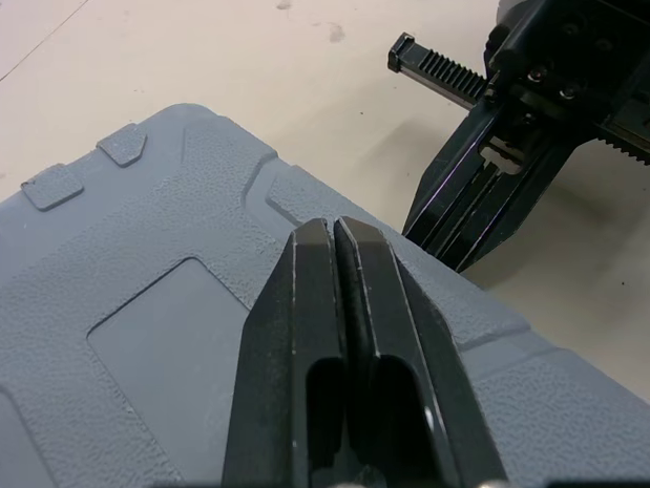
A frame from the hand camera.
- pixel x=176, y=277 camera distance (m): 0.11
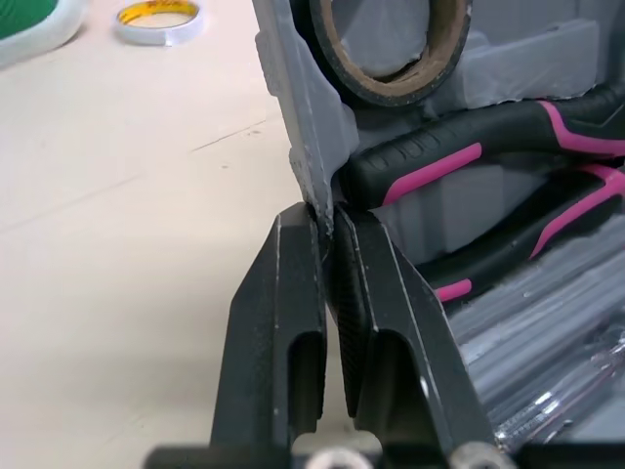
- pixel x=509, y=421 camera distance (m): 0.11
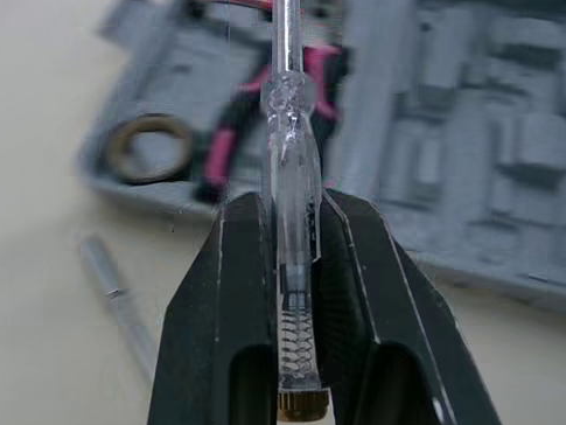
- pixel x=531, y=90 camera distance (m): 0.23
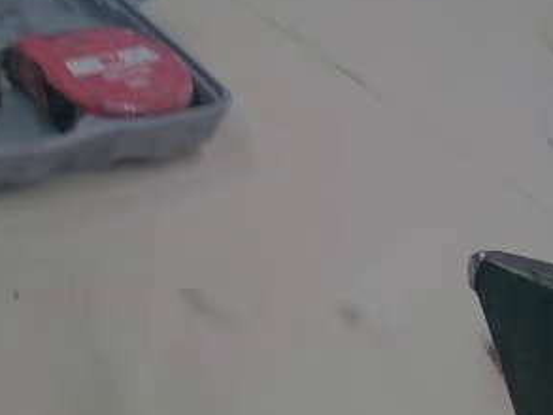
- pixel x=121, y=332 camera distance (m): 0.19
